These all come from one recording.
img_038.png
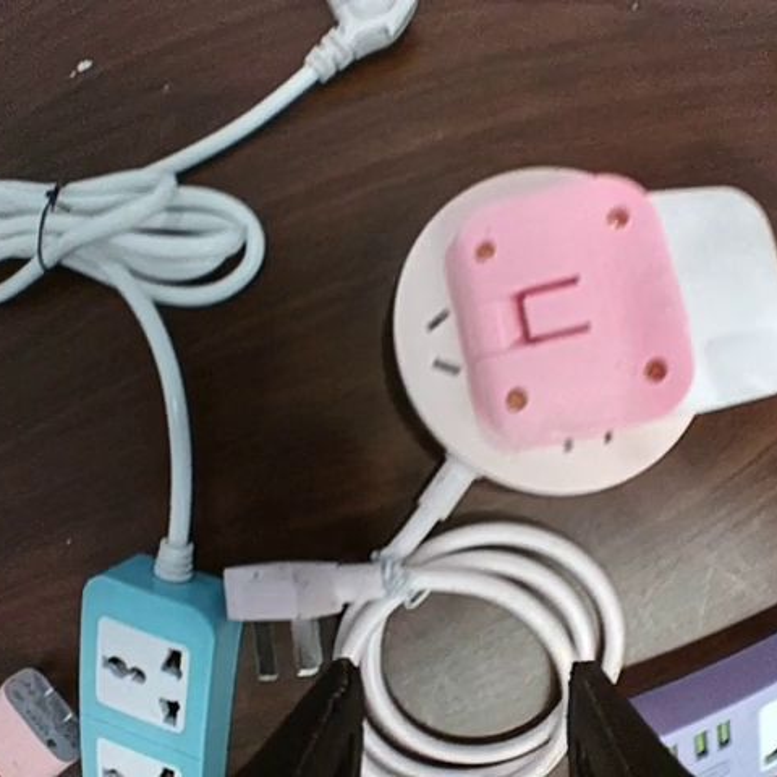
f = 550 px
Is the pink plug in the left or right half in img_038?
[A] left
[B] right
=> A
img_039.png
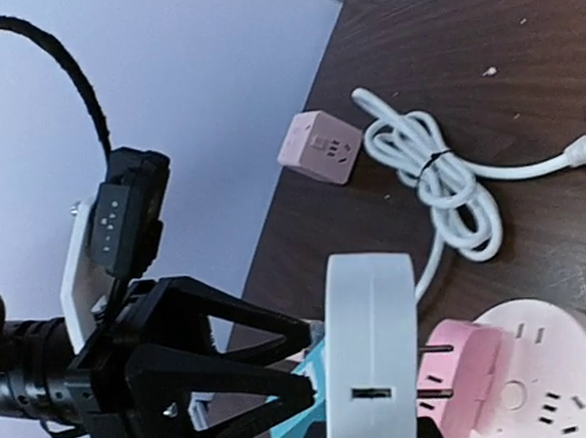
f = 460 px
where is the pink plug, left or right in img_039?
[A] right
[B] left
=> A
